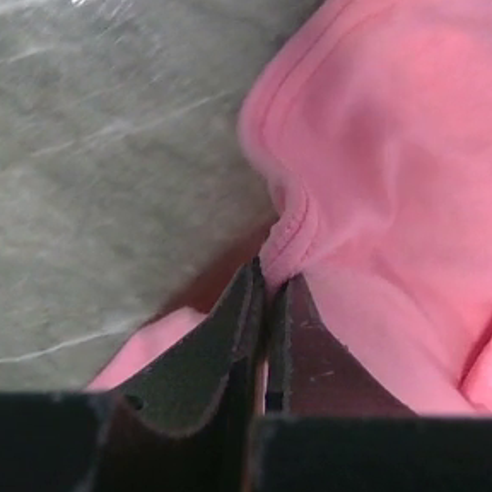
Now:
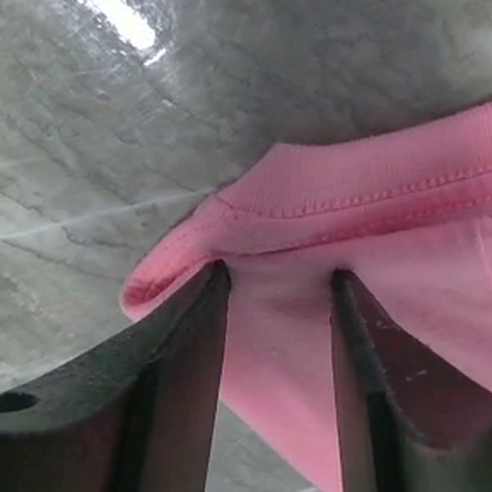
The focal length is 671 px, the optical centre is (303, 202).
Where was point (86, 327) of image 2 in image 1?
[201, 73]
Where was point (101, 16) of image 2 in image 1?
out of view
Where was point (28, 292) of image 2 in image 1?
[149, 36]
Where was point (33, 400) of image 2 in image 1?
on the gripper
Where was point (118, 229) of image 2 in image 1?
out of view
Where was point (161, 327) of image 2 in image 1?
on the gripper
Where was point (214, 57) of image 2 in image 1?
out of view
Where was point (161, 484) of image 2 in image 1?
on the gripper
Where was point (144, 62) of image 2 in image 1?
out of view
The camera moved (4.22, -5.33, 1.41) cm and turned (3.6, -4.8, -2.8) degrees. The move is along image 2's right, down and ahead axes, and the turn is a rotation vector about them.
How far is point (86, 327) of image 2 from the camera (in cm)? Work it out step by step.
Same point in image 1: (201, 73)
Lens distortion: small
Corrected for the turn = (201, 73) rotated by (-3.6, 4.8, 2.8) degrees = (264, 114)
Parallax in y = 114 - 327 = -213 px
Pixels from centre = 114 - 202 = -88 px
Depth = (focal length * move down - pixels from centre * move ahead) / parallax = (671 * (-5.33) - (-88) * 1.41) / (-213) = (-3576.43 - (-124.08)) / (-213) = -3452.35 / (-213) = 16.2 cm
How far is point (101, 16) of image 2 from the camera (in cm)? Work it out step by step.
Same point in image 1: out of view, so can't triangulate
Depth ≈ 12.5 cm
